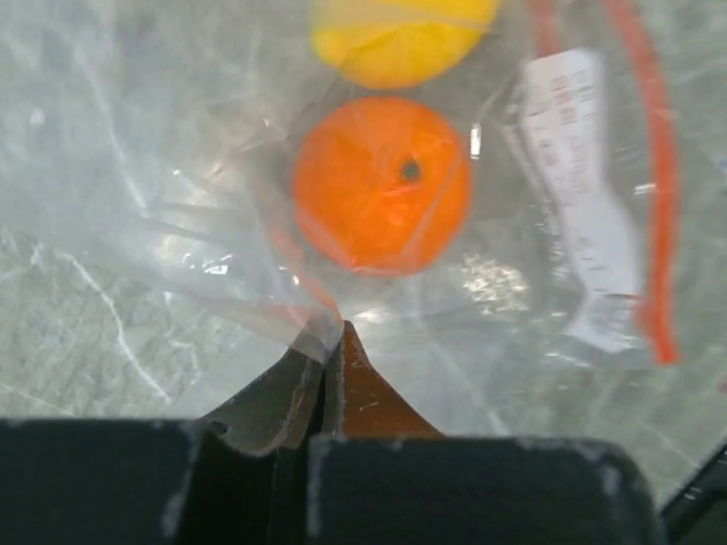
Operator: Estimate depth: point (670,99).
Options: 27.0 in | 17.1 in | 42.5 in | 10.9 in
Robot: 10.9 in
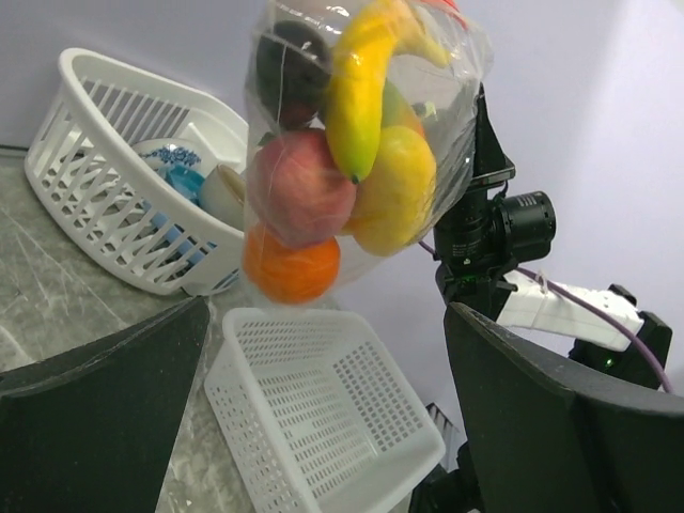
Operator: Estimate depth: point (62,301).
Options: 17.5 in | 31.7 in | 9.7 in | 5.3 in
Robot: 17.5 in
